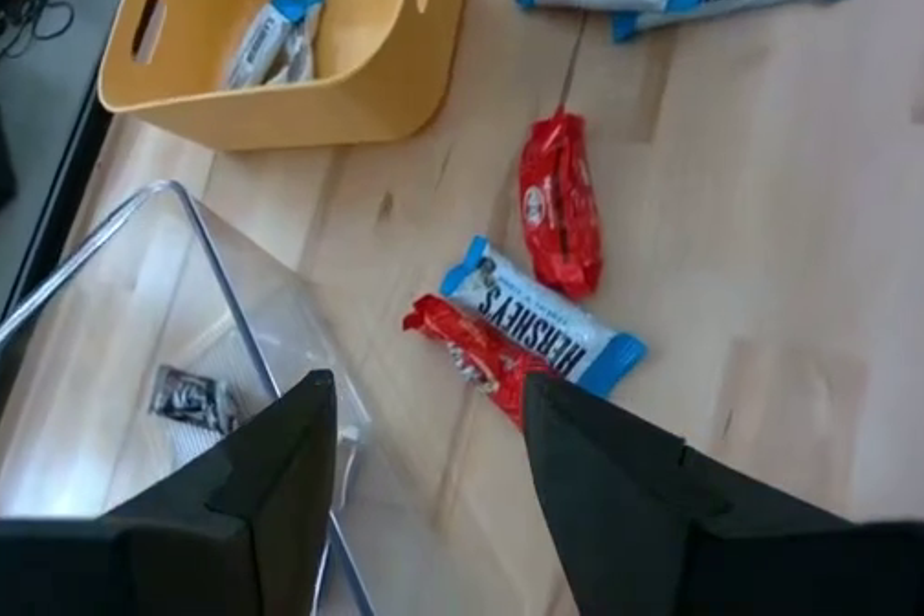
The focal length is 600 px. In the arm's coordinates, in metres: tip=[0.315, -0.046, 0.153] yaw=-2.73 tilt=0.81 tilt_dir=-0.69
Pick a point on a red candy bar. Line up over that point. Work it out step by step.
Red candy bar: pixel (561, 219)
Spot straight below the gripper: (572, 457)
Gap right in the image ≈ 0.010 m
Gap up in the image ≈ 0.099 m
Image right, in the arm's axes = (cos(yaw), sin(yaw)) = (cos(-2.73), sin(-2.73)) = (-0.916, -0.400)
Image up, in the arm's axes = (-sin(yaw), cos(yaw)) = (0.400, -0.916)
Move = gap right × image right + gap up × image up = 0.010 × (-0.916, -0.400) + 0.099 × (0.400, -0.916) = (0.030, -0.095) m
New position = tip + move = (0.315, -0.046) + (0.030, -0.095) = (0.345, -0.141) m
Distance to move = √(0.030² + (-0.095)²) = 0.100 m
Lined up before the move (within 0.02 m)? 0.100 ≥ 0.02, so no
